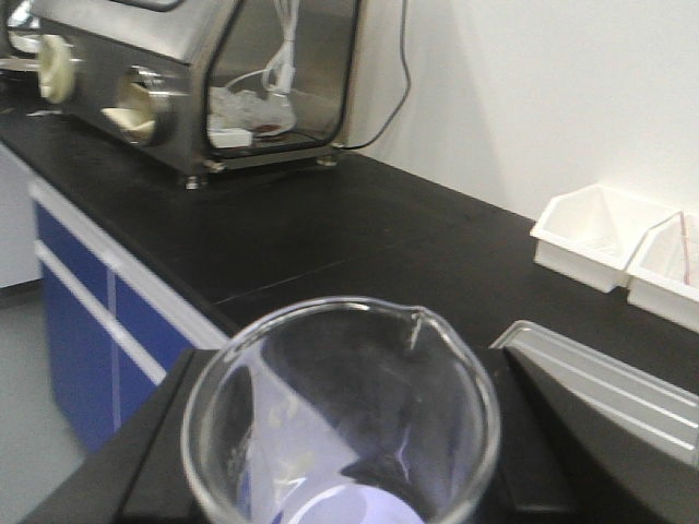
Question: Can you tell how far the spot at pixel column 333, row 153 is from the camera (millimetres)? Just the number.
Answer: 1289

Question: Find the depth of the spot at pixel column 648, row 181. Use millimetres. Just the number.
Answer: 981

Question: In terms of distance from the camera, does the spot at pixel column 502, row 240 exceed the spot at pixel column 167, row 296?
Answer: yes

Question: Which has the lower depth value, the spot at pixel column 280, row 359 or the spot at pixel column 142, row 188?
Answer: spot at pixel column 280, row 359

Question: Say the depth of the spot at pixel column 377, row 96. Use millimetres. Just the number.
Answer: 1387

